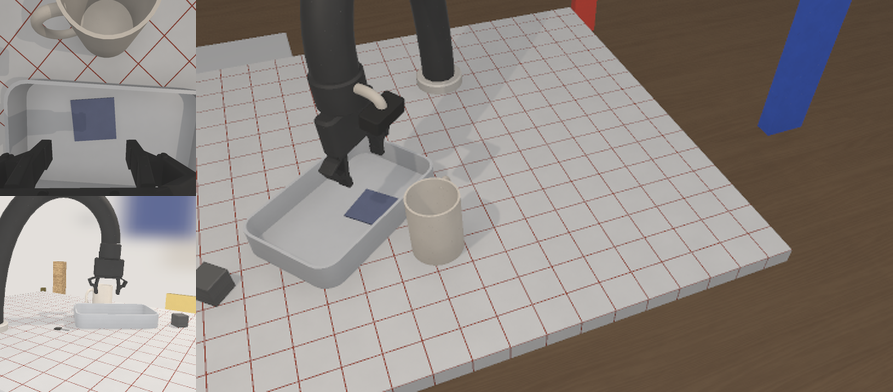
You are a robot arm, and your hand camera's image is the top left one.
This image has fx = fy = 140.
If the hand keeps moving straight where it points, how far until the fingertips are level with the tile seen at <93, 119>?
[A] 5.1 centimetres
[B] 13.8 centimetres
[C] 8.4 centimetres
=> [C] 8.4 centimetres
